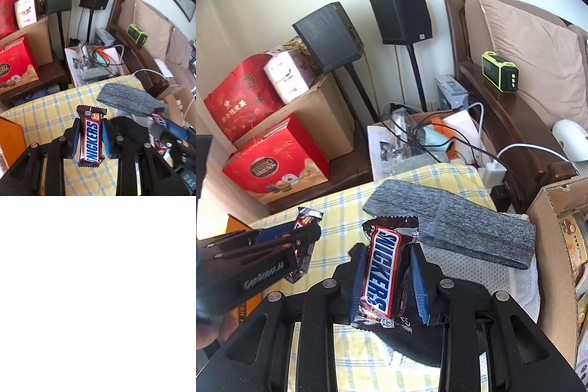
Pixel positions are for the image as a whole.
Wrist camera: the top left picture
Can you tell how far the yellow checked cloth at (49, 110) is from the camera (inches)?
7.4 inches.
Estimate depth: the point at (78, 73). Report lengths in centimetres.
42.1 centimetres.
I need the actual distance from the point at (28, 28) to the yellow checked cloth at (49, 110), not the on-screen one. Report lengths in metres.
0.369 metres.
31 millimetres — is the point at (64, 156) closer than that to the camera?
No.
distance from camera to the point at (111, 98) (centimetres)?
20.9 centimetres.
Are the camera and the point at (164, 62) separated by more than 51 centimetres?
Yes.
